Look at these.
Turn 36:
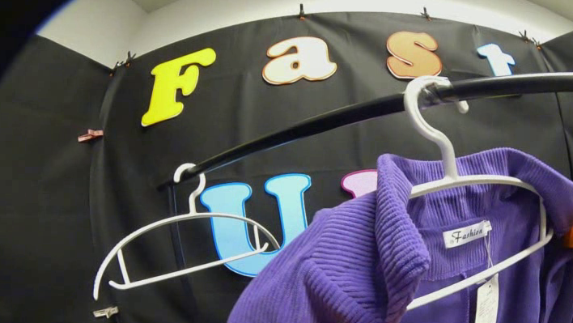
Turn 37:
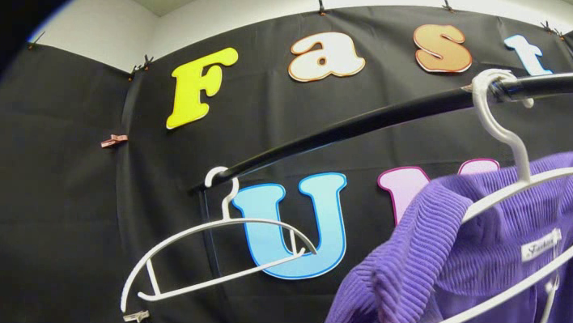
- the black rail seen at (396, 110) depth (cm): 19.2
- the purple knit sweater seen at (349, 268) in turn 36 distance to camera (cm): 11.8
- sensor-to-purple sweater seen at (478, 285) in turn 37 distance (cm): 11.1
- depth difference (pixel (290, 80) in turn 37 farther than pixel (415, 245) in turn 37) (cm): 75.7
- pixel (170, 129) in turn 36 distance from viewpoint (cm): 88.6
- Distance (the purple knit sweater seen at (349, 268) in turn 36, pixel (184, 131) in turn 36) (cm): 87.8
